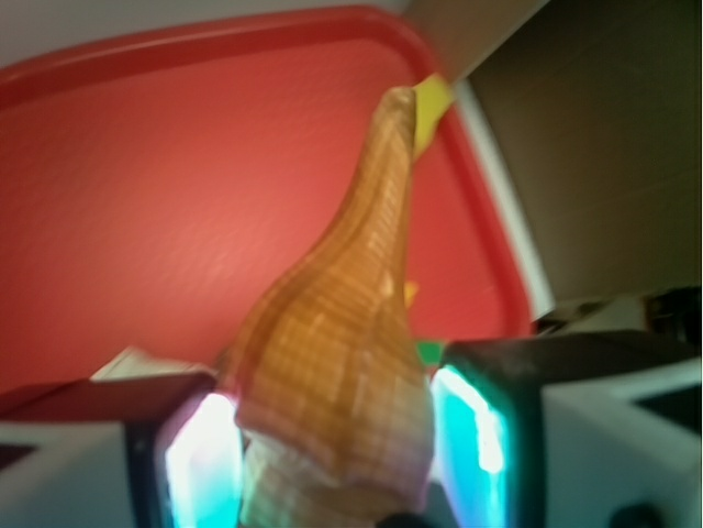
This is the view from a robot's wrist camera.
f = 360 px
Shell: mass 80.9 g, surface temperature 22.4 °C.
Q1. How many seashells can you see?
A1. One seashell.

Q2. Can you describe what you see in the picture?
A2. A tan-orange ridged seashell is between my two gripper fingers, above a red tray with a few small items on it.

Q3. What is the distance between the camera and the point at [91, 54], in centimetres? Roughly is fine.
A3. Approximately 20 cm.

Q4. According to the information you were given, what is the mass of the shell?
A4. The shell's mass is 80.9 g.

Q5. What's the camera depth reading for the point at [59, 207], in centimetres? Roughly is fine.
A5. Approximately 19 cm.

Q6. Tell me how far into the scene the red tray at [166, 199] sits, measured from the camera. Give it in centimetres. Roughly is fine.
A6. Approximately 21 cm.

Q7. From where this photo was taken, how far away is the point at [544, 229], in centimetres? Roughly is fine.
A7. Approximately 28 cm.

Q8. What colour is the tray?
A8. The tray is red.

